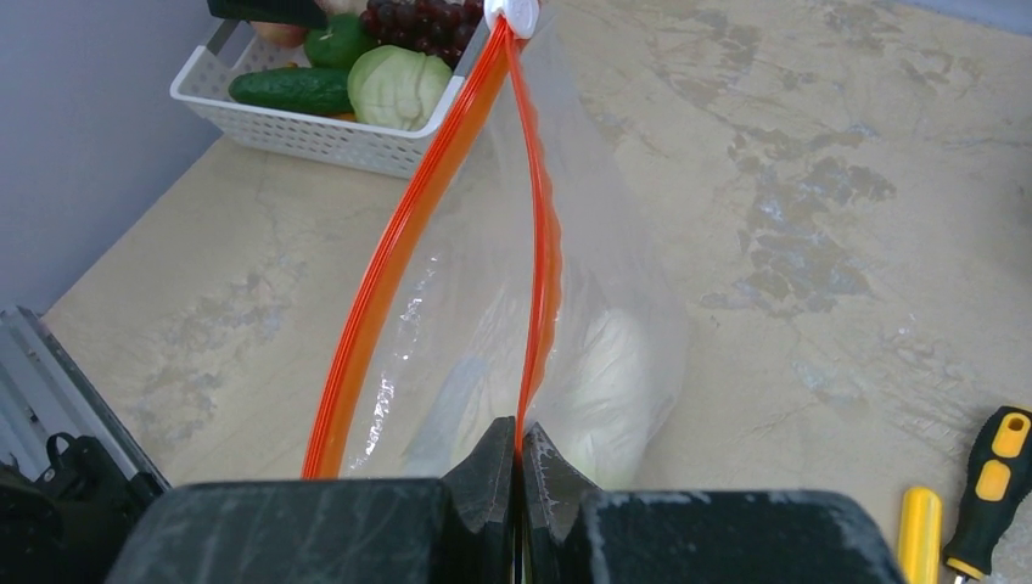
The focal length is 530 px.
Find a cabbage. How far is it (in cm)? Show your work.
Pixel: (399, 78)
Opposite edges: (350, 77), (439, 99)
Size in pixels = sqrt((439 - 350)^2 + (99 - 77)^2) = 92 px
True size: about 7.8 cm
Distance = focal length * true size / size in pixels = 530 * 7.8 / 92 = 44.9 cm
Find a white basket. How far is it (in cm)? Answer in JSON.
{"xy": [353, 145], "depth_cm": 46.3}
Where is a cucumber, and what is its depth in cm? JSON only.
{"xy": [298, 90], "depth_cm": 49.9}
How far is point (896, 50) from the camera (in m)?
0.442
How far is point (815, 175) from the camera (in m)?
0.413
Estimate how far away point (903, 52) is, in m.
0.440
